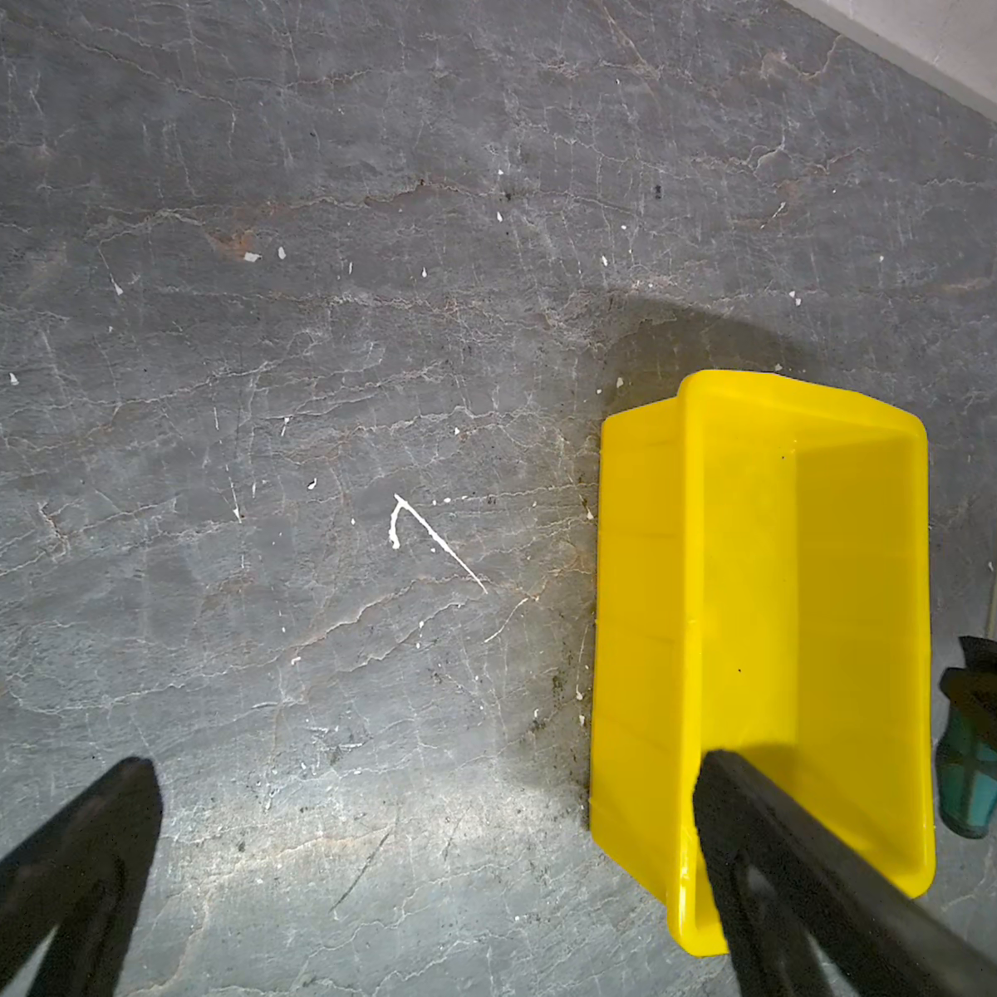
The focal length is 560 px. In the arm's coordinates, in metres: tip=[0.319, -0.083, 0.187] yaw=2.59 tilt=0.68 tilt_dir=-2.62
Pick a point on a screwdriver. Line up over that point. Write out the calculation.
Screwdriver: pixel (969, 778)
Where the gripper would land: (291, 643)
Gap right in the image ≈ 0.386 m
Gap up in the image ≈ -0.087 m
Image right, in the arm's axes = (cos(yaw), sin(yaw)) = (cos(2.59), sin(2.59)) = (-0.852, 0.524)
Image up, in the arm's axes = (-sin(yaw), cos(yaw)) = (-0.524, -0.852)
Move = gap right × image right + gap up × image up = 0.386 × (-0.852, 0.524) + (-0.087) × (-0.524, -0.852) = (-0.283, 0.276) m
New position = tip + move = (0.319, -0.083) + (-0.283, 0.276) = (0.036, 0.193) m
Length of the move = √((-0.283)² + 0.276²) = 0.395 m
Lined up before the move (within 0.02 m)? 0.395 ≥ 0.02, so no
